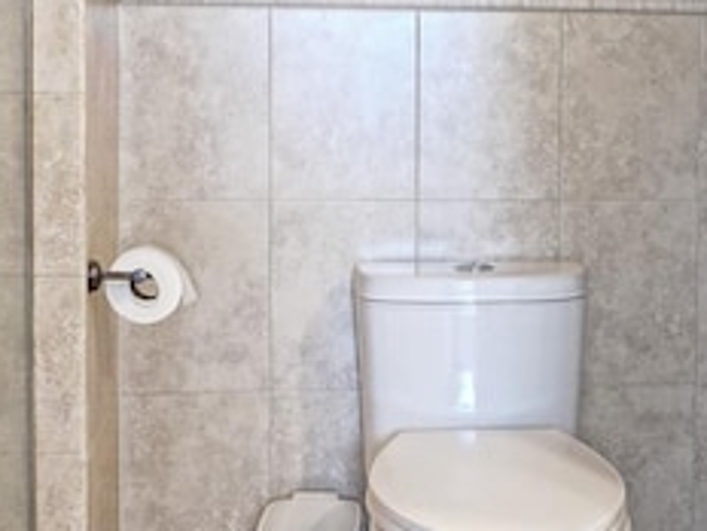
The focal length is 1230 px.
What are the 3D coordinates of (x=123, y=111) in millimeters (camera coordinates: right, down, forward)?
(-393, -269, 2186)

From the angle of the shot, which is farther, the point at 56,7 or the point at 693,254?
the point at 693,254

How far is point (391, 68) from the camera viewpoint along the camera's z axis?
2.18m

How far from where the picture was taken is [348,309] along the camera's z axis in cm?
223

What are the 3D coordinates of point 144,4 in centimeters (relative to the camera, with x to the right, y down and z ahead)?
(-36, -45, 216)

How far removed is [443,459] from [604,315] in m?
0.51

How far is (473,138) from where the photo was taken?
220cm

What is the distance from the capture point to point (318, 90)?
2.18 m

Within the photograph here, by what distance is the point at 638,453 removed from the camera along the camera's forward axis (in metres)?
2.27

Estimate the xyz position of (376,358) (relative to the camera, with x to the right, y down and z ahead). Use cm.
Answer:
(4, 15, 206)

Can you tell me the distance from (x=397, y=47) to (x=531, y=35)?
24 centimetres

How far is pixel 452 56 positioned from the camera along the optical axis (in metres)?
2.18

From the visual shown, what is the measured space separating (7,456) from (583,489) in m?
0.84

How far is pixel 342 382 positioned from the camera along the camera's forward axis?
225 cm

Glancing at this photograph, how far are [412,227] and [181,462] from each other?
0.58m

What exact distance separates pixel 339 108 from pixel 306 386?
1.63 feet

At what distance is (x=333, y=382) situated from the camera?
225 centimetres

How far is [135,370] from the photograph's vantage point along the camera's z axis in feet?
7.38

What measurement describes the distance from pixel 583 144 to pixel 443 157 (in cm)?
26

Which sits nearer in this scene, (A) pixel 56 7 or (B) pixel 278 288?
(A) pixel 56 7
